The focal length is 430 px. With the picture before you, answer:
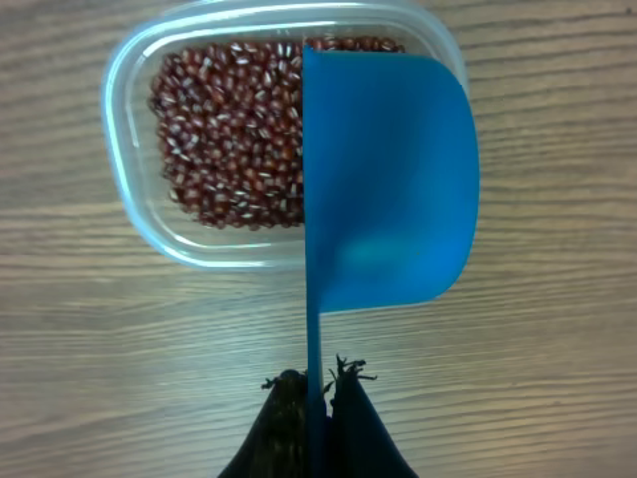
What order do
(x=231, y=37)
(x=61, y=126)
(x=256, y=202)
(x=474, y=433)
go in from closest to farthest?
(x=231, y=37)
(x=256, y=202)
(x=61, y=126)
(x=474, y=433)

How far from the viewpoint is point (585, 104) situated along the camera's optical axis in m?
0.259

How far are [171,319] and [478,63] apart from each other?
0.260 metres

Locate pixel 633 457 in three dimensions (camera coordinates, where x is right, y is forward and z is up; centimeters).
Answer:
(27.2, 36.1, -18.9)

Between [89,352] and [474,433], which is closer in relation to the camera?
[89,352]

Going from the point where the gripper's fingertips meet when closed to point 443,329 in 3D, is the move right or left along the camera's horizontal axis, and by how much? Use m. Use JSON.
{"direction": "right", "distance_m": 0.090}

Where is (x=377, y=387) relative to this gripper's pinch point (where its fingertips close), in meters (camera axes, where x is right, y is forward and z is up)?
(0.043, 0.235, -0.079)

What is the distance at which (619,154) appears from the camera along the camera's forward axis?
0.270 meters

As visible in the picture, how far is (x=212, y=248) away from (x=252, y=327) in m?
0.110

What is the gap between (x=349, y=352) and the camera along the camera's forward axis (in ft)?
1.045

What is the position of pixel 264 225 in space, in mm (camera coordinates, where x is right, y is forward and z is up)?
(-28, 229, 7)

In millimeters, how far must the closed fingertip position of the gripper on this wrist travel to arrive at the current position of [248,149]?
147

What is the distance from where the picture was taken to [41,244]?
0.933 ft

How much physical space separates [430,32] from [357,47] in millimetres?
36

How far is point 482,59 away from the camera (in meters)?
0.249

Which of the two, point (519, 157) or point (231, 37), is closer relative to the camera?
point (231, 37)

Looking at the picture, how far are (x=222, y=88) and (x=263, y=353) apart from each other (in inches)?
7.54

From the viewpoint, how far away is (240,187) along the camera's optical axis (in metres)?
0.222

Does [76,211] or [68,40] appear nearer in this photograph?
[68,40]

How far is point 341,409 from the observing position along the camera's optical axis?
7.5 cm

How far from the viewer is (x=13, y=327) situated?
0.306 metres

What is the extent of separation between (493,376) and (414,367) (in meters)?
0.063

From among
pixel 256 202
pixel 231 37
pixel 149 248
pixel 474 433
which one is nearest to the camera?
pixel 231 37

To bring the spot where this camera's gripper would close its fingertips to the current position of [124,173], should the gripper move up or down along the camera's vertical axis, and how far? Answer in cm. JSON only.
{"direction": "up", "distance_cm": 6.4}

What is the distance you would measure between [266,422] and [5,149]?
0.276 meters

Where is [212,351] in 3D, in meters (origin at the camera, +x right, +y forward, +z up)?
(-0.077, 0.316, -0.082)

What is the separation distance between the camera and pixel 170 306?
0.302 m
